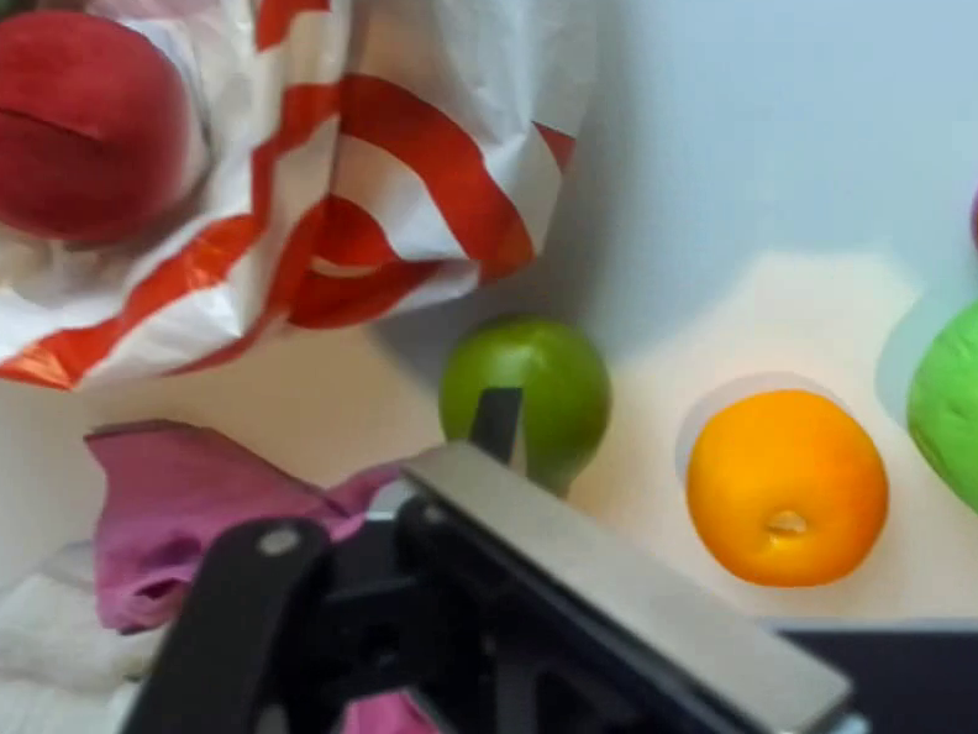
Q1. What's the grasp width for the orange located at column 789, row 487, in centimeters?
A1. 7.6 cm

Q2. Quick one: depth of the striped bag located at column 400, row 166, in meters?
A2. 0.309 m

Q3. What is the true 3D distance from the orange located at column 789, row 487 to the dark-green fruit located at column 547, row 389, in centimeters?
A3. 9.4 cm

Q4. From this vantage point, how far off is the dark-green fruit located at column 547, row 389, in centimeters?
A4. 32.3 cm

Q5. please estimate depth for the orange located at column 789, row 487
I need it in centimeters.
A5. 32.7 cm

